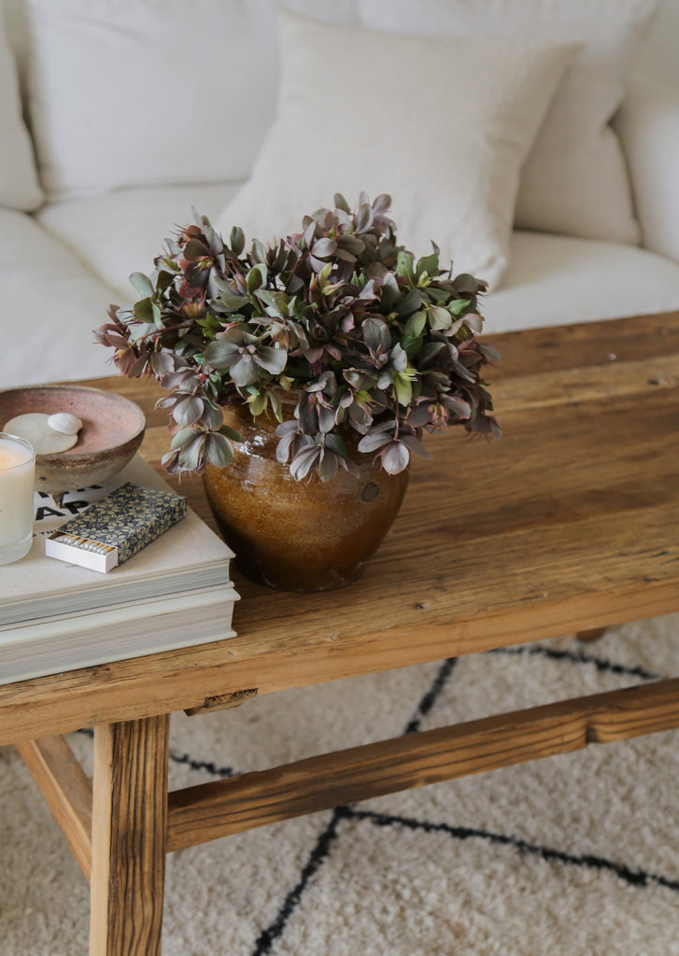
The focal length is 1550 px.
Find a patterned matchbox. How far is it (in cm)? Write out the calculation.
Location: (116, 527)
Edges: (48, 556), (184, 497)
Span in the image = sqrt((184 - 48)^2 + (556 - 497)^2) = 148 px
Real span ≈ 12.1 cm
Distance = focal length * real span / span in the image = 1550 * 12.1 / 148 = 126.7 cm
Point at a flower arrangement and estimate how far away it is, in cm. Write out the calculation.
Location: (306, 341)
Edges: (100, 329), (495, 355)
Span in the image = sqrt((495 - 100)^2 + (355 - 329)^2) = 396 px
Real span ≈ 32.1 cm
Distance = focal length * real span / span in the image = 1550 * 32.1 / 396 = 125.6 cm
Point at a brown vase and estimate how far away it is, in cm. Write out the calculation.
Location: (297, 512)
Edges: (205, 471), (377, 546)
Span in the image = sqrt((377 - 205)^2 + (546 - 471)^2) = 188 px
Real span ≈ 15.8 cm
Distance = focal length * real span / span in the image = 1550 * 15.8 / 188 = 130.3 cm
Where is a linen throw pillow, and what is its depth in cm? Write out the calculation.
Location: (401, 135)
Edges: (263, 147), (538, 124)
Span in the image = sqrt((538 - 263)^2 + (147 - 124)^2) = 276 px
Real span ≈ 41.6 cm
Distance = focal length * real span / span in the image = 1550 * 41.6 / 276 = 233.6 cm
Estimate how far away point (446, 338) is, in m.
1.252
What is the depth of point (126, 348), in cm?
126.0
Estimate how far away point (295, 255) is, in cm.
128.2
